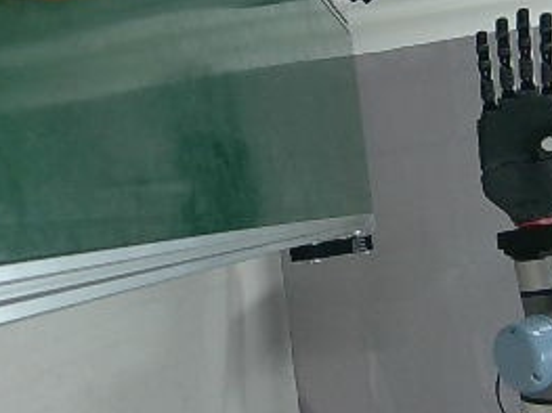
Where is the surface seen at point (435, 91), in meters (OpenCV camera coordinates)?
(0.264, -0.191, 1.599)

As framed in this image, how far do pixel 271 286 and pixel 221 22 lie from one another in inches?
38.32

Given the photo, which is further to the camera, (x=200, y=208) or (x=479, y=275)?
(x=479, y=275)

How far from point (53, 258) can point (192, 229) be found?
17.9 cm

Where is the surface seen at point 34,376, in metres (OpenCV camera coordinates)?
(-0.186, 0.130, 0.756)

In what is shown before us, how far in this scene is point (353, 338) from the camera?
162.9 centimetres

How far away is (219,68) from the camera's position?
61.4 cm

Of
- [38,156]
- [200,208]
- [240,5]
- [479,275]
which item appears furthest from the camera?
[479,275]

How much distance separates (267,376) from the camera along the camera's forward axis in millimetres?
1478

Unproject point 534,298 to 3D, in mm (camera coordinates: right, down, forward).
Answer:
(311, 110, 1194)

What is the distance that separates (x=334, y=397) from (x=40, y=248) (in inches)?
53.23

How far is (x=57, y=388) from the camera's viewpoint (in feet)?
2.59

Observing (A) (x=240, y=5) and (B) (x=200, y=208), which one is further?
(A) (x=240, y=5)

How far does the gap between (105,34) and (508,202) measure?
88.8 centimetres

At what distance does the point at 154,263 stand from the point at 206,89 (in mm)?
158

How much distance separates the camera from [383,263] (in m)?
1.61

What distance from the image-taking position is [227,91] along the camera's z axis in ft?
2.08

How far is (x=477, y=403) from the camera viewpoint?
5.190 feet

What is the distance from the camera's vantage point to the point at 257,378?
142.0 cm

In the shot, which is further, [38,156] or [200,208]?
[200,208]

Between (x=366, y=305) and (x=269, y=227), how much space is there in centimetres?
93.2

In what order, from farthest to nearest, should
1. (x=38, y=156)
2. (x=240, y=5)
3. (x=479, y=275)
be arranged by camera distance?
(x=479, y=275) > (x=240, y=5) > (x=38, y=156)

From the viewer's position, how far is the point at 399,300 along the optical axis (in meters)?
1.61
